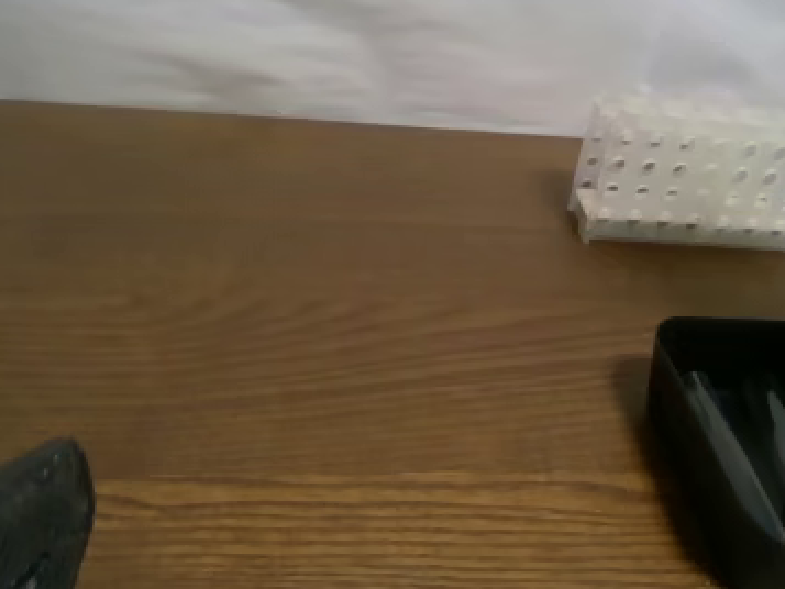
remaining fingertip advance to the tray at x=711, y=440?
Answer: Roughly 0.158 m
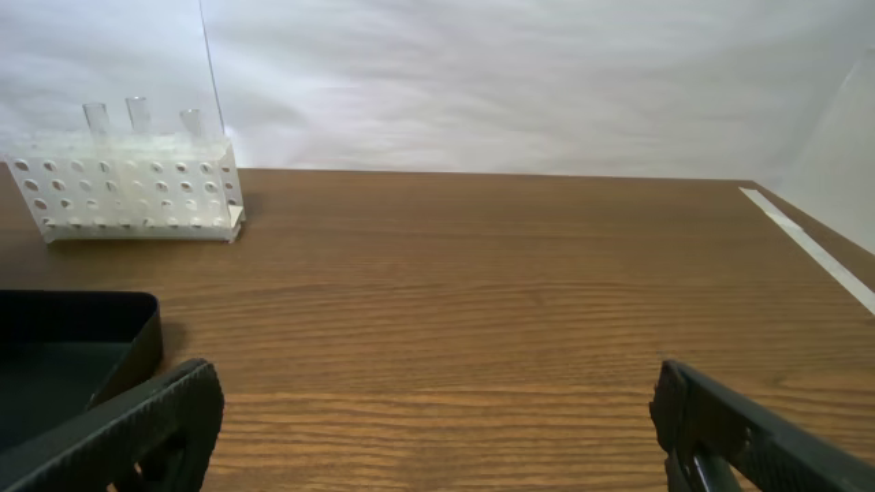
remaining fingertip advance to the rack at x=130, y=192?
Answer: Roughly 0.295 m
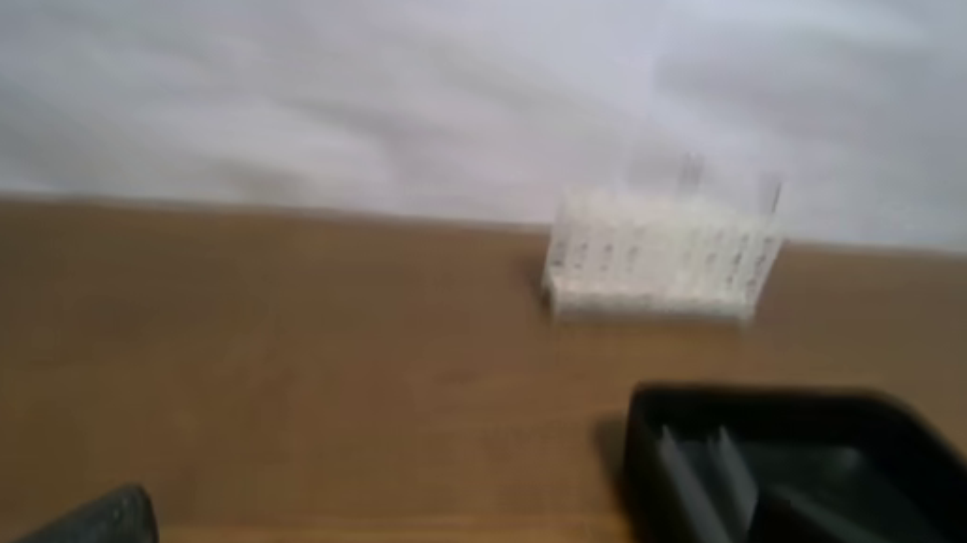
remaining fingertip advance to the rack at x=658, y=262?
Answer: Roughly 0.380 m
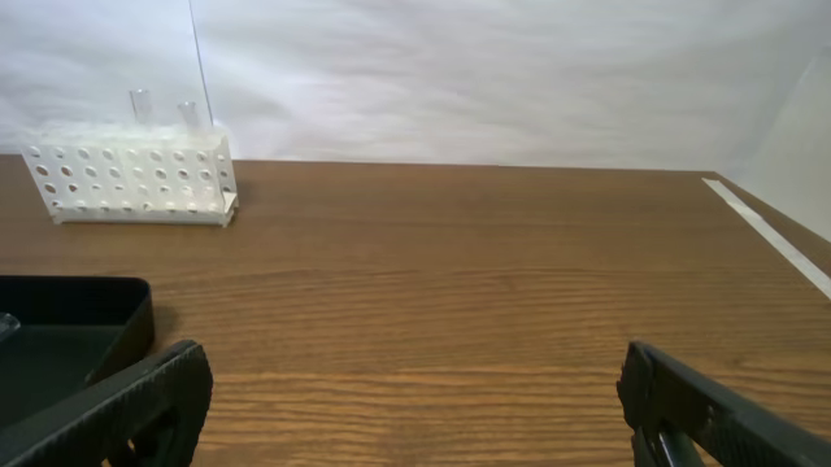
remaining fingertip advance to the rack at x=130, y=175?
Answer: Roughly 0.296 m
